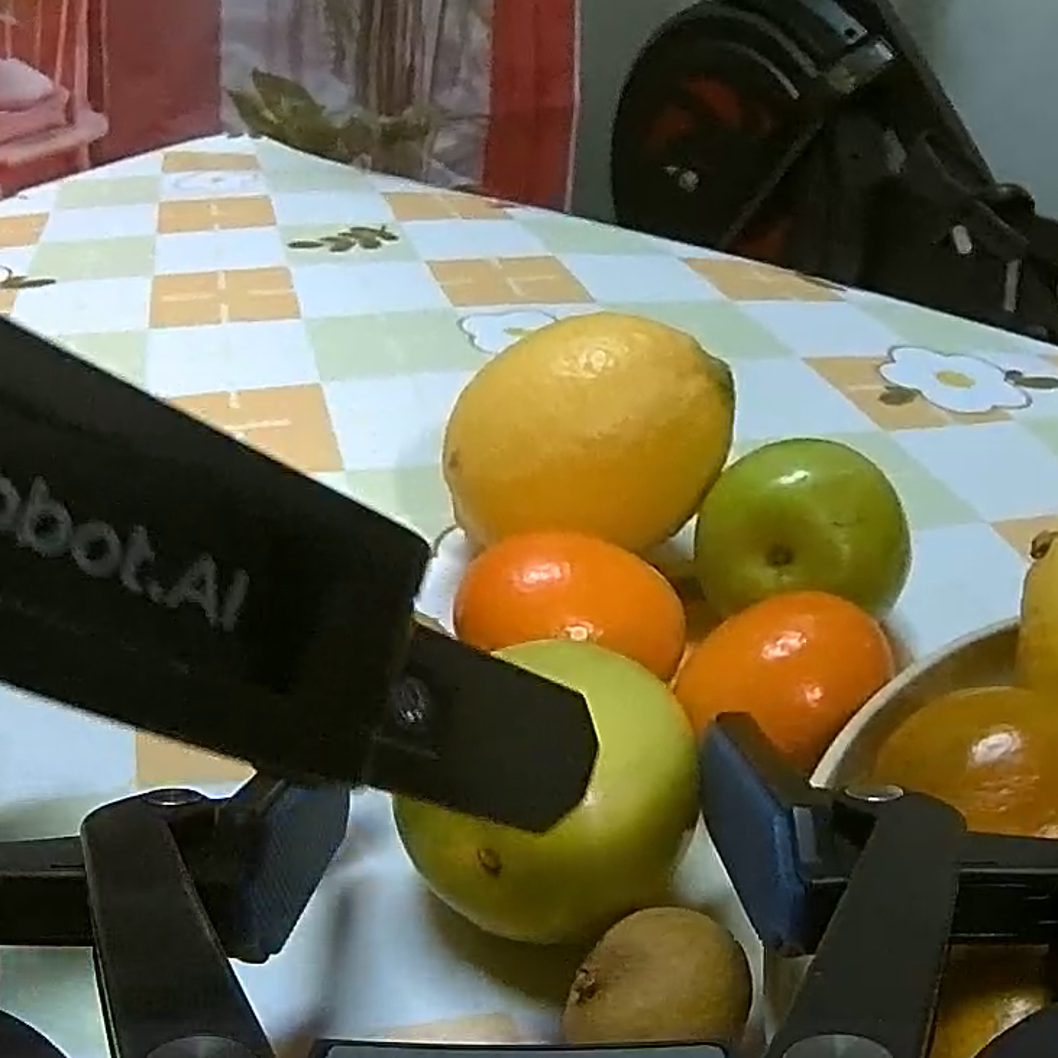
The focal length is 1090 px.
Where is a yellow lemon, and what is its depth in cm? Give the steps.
Location: (599, 426)
Opposite edges: (448, 424), (731, 437)
Size in the image = √((731 - 448)² + (437 - 424)²) = 283 px
True size ≈ 6.1 cm
Depth = focal length · true size / size in the image = 1090 · 6.1 / 283 = 23.5 cm
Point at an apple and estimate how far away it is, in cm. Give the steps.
Location: (801, 517)
Opposite edges: (695, 528), (907, 526)
Size in the image = √((907 - 695)² + (528 - 526)²) = 212 px
True size ≈ 4.5 cm
Depth = focal length · true size / size in the image = 1090 · 4.5 / 212 = 23.1 cm
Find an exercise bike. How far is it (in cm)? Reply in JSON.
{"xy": [785, 125], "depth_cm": 116.2}
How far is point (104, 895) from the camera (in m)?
0.077
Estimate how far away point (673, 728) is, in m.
0.153
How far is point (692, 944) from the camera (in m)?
0.139
